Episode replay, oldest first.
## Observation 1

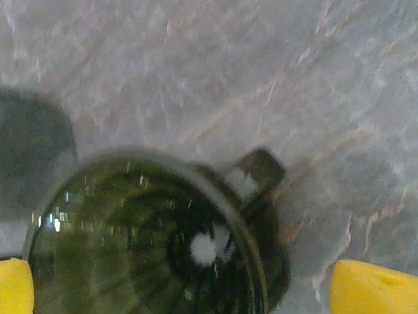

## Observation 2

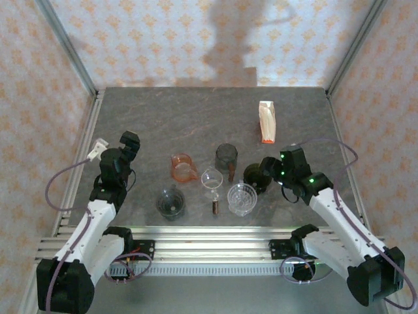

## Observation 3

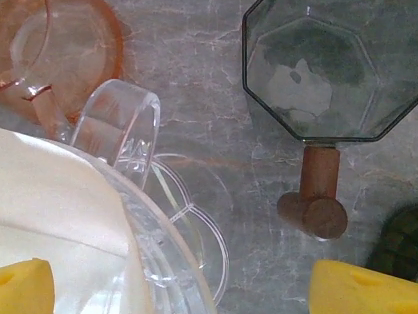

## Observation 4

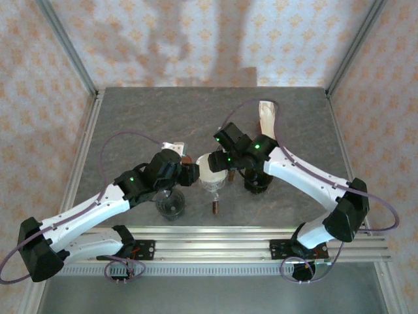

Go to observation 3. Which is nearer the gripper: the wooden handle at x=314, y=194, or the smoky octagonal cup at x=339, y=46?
The wooden handle.
